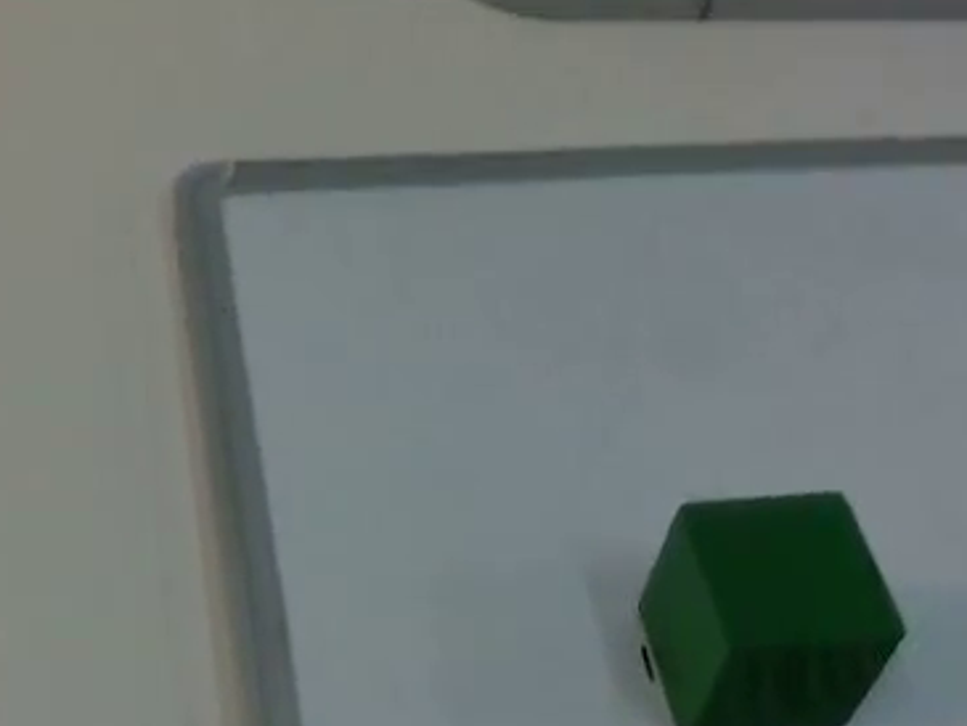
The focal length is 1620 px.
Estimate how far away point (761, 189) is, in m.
0.627
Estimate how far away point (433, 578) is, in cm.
50.1
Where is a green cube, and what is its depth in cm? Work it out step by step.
Position in the image: (772, 621)
Edges: (646, 626), (894, 604)
Apparent size = √((894 - 646)² + (626 - 604)²) = 249 px
Actual size ≈ 7.0 cm
Depth = focal length · actual size / apparent size = 1620 · 7.0 / 249 = 45.5 cm
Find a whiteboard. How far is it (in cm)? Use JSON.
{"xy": [488, 364], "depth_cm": 56.1}
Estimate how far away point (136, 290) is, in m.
0.577
